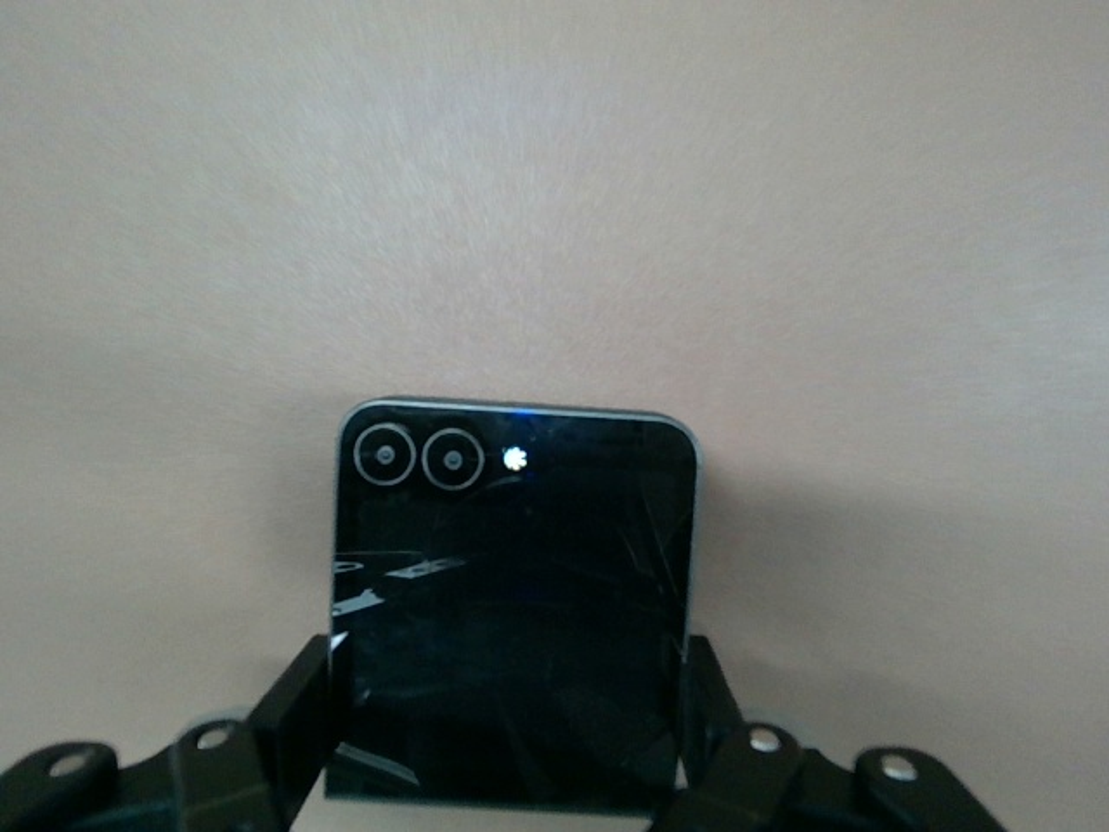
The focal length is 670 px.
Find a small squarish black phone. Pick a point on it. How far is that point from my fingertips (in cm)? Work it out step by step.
Where the fingertips would meet: pixel (514, 662), depth ≈ 16.4 cm
Small squarish black phone: pixel (513, 538), depth ≈ 13.5 cm
Ahead = object depth − fingertip depth = 13.5 − 16.4 = -2.9 cm
Right of the fingertips ≈ 0.2 cm
Down from the fingertips ≈ -3.6 cm
Straight-line distance = √(ahead² + right² + down²) = √((-2.9)² + 0.2² + (-3.6)²) = 4.6 cm
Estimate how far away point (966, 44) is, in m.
0.161
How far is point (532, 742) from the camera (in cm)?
13.6
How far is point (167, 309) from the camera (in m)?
0.165
